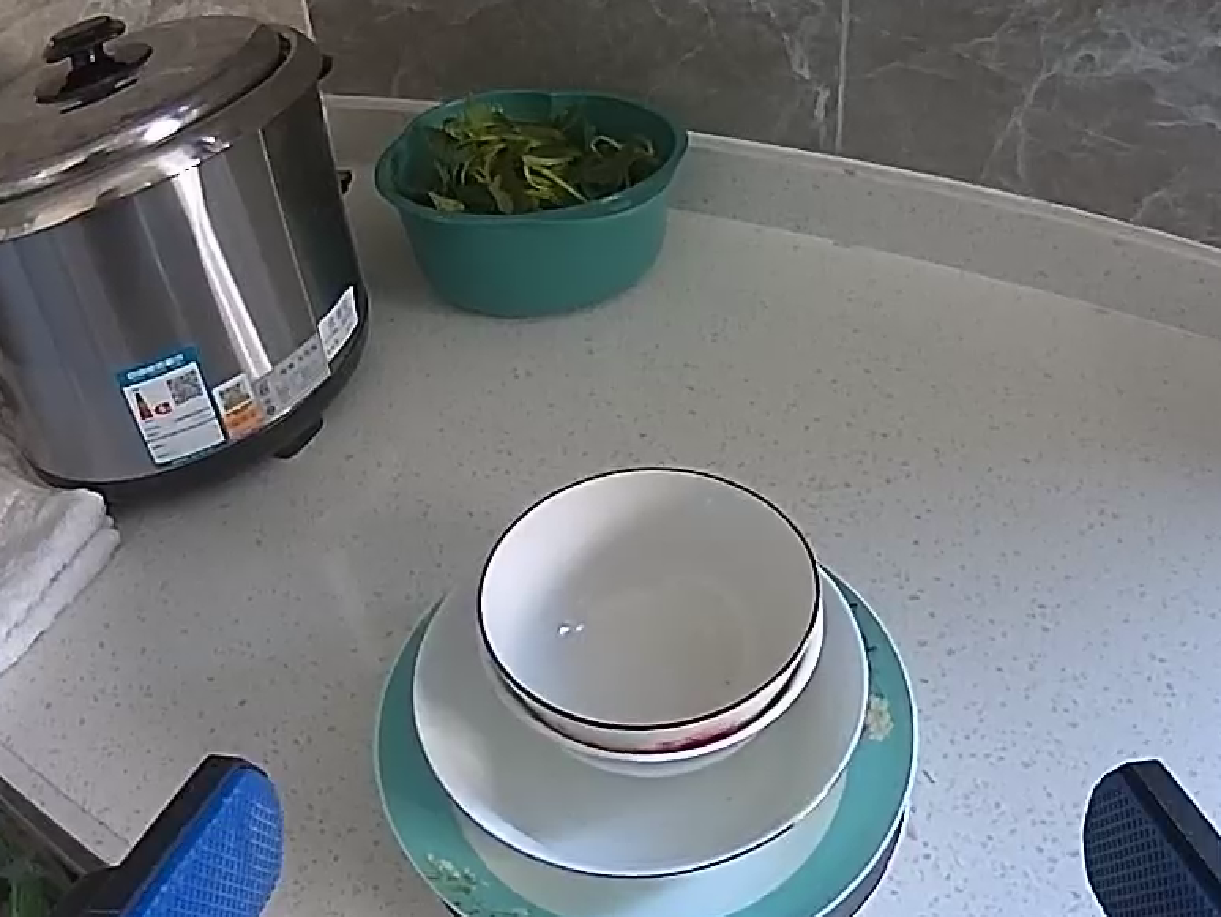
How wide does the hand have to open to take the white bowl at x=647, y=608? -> The white bowl at x=647, y=608 is roughly 11.9 centimetres across.
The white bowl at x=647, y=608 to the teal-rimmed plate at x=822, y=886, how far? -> Measured in 3D, the distance from the white bowl at x=647, y=608 to the teal-rimmed plate at x=822, y=886 is 12.0 centimetres.
